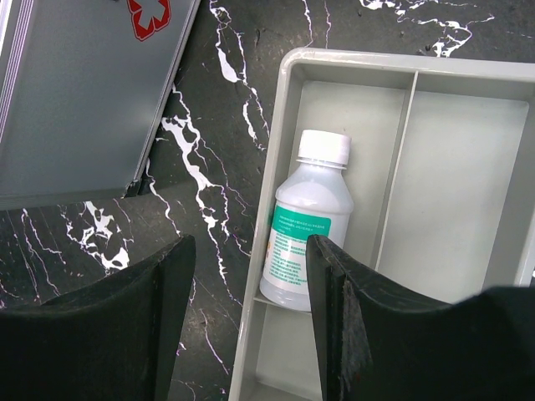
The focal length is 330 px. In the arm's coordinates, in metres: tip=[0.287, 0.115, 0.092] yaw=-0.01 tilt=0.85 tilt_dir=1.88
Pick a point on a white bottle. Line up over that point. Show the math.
White bottle: pixel (314, 204)
Going straight down, the gripper lands at: (274, 228)
Error right in the picture ≈ 0.023 m
Error up in the picture ≈ 0.014 m
Picture right, in the arm's axes = (cos(yaw), sin(yaw)) = (cos(-0.01), sin(-0.01)) = (1.000, -0.010)
Picture up, in the arm's axes = (-sin(yaw), cos(yaw)) = (0.010, 1.000)
Move = error right × picture right + error up × picture up = 0.023 × (1.000, -0.010) + 0.014 × (0.010, 1.000) = (0.023, 0.014) m
Target = tip + move = (0.287, 0.115) + (0.023, 0.014) = (0.310, 0.129) m
Distance to move = √(0.023² + 0.014²) = 0.027 m
Lined up before the move (within 0.02 m)? 0.027 ≥ 0.02, so no
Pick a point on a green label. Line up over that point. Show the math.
Green label: pixel (294, 225)
Going straight down, the gripper lands at: (274, 228)
Error right in the picture ≈ 0.013 m
Error up in the picture ≈ 0.002 m
Picture right, in the arm's axes = (cos(yaw), sin(yaw)) = (cos(-0.01), sin(-0.01)) = (1.000, -0.010)
Picture up, in the arm's axes = (-sin(yaw), cos(yaw)) = (0.010, 1.000)
Move = error right × picture right + error up × picture up = 0.013 × (1.000, -0.010) + 0.002 × (0.010, 1.000) = (0.013, 0.002) m
Target = tip + move = (0.287, 0.115) + (0.013, 0.002) = (0.300, 0.117) m
Distance to move = √(0.013² + 0.002²) = 0.013 m
Lined up before the move (within 0.02 m)? 0.013 < 0.02, so yes
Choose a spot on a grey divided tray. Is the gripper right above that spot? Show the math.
Grey divided tray: pixel (439, 175)
Going straight down, the gripper lands at: (274, 228)
Error right in the picture ≈ 0.091 m
Error up in the picture ≈ 0.030 m
Picture right, in the arm's axes = (cos(yaw), sin(yaw)) = (cos(-0.01), sin(-0.01)) = (1.000, -0.010)
Picture up, in the arm's axes = (-sin(yaw), cos(yaw)) = (0.010, 1.000)
Move = error right × picture right + error up × picture up = 0.091 × (1.000, -0.010) + 0.030 × (0.010, 1.000) = (0.091, 0.029) m
Target = tip + move = (0.287, 0.115) + (0.091, 0.029) = (0.378, 0.144) m
Distance to move = √(0.091² + 0.029²) = 0.096 m
Lined up (within 0.02 m)? 0.096 ≥ 0.02, so no
